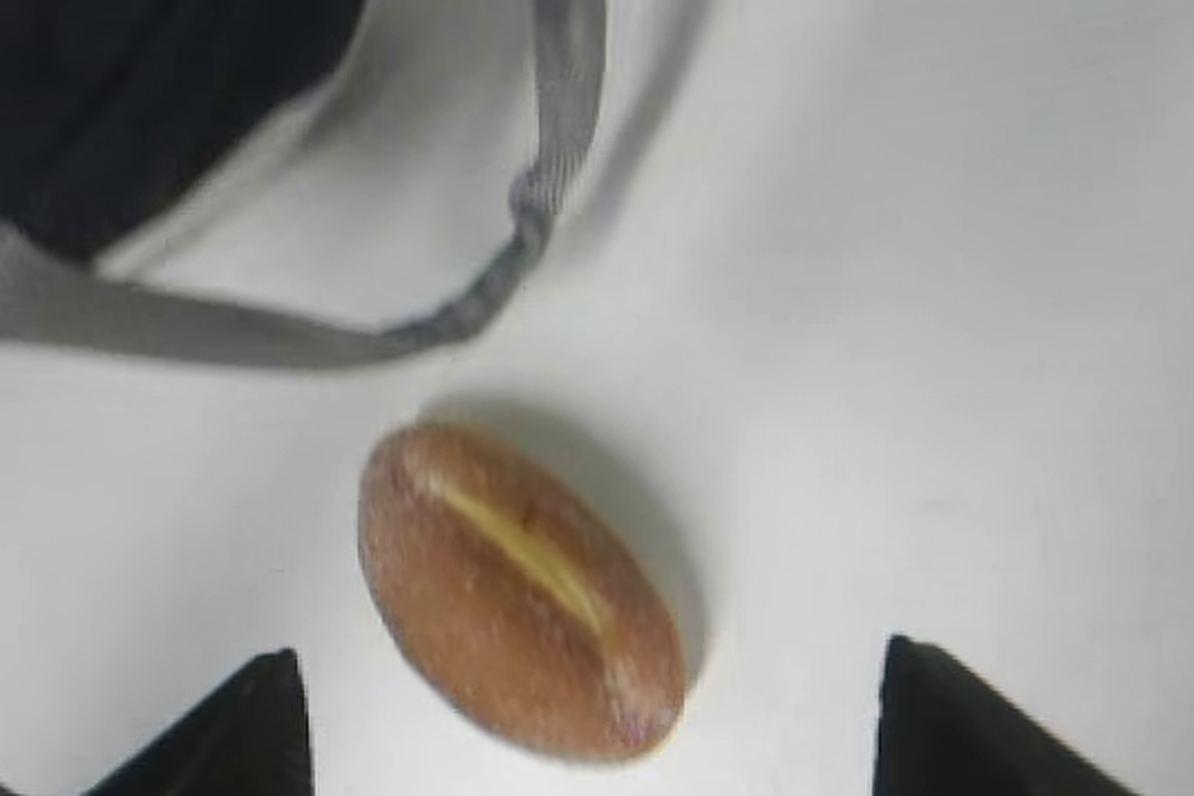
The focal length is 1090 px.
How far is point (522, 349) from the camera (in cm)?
32.9
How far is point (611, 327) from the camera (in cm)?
32.3
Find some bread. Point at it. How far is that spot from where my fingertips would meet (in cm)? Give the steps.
Where the fingertips would meet: at (589, 725), depth ~ 12.1 cm
Bread: at (517, 604), depth ~ 27.3 cm
Forward = object depth - fingertip depth = 27.3 - 12.1 = 15.2 cm
Right of the fingertips ~ -1.9 cm
Down from the fingertips ~ 0.2 cm
Total distance = sqrt(forward**2 + right**2 + down**2) = sqrt(15.2**2 + (-1.9)**2 + 0.2**2) = 15.3 cm
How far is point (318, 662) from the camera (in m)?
0.35
